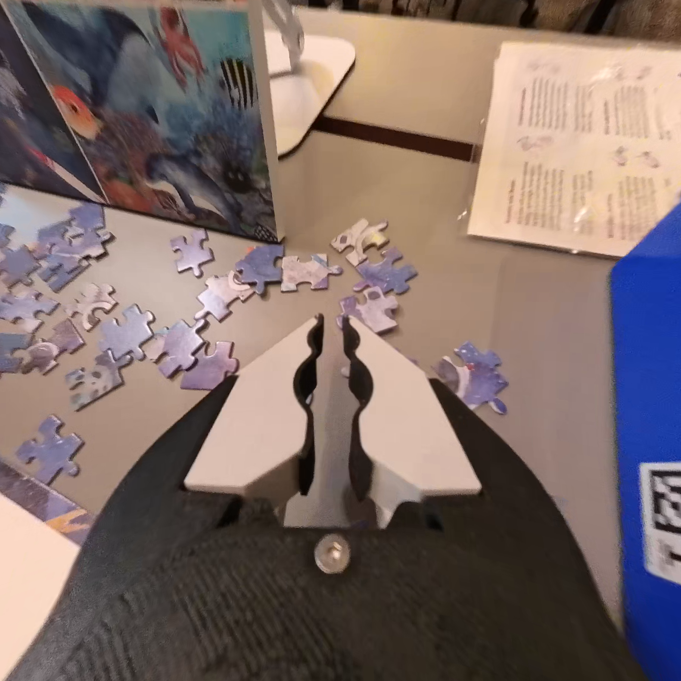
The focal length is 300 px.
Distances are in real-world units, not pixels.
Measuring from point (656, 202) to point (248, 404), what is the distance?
0.908 feet

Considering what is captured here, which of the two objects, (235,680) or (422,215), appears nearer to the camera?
(235,680)

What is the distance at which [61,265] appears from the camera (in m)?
0.22

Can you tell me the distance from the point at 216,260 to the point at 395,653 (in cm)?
22.3

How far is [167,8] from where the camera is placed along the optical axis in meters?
0.14

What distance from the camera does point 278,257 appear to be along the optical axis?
209 millimetres

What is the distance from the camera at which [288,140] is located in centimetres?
25.0

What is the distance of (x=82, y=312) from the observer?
0.20 metres

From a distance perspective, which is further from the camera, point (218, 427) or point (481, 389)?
point (481, 389)

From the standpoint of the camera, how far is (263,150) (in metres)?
0.17

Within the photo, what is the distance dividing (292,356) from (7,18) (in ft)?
0.83

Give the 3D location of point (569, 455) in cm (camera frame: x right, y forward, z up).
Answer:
(11.2, 14.9, -5.6)

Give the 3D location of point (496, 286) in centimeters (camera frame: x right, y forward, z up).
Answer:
(9.5, 18.8, 3.3)

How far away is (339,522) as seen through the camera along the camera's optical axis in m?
0.14

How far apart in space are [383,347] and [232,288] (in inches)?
5.27

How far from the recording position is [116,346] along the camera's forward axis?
19.3cm

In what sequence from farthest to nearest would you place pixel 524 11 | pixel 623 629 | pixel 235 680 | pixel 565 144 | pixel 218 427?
pixel 524 11 > pixel 565 144 > pixel 623 629 > pixel 218 427 > pixel 235 680

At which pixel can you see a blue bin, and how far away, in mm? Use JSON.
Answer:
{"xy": [655, 375], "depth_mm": 132}
